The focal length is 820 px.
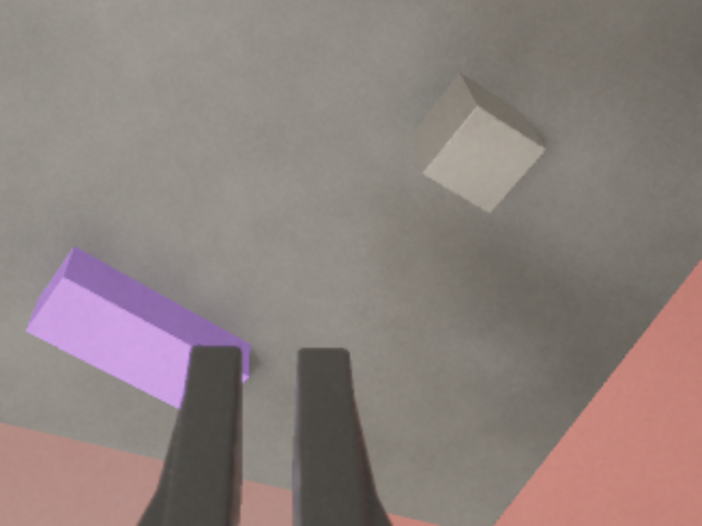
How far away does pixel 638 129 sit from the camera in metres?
0.285

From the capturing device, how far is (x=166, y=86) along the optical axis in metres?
0.261

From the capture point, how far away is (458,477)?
0.373 metres

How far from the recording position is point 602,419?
54.85 inches

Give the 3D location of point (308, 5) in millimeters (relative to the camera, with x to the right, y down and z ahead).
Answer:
(-13, -77, 251)

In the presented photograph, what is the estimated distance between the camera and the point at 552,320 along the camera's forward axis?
32.7cm

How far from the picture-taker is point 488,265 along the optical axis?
1.017 feet

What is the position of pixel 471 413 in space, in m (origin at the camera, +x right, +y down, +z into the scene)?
(0.050, 0.064, 0.351)

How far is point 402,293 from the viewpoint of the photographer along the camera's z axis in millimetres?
313

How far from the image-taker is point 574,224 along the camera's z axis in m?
0.303
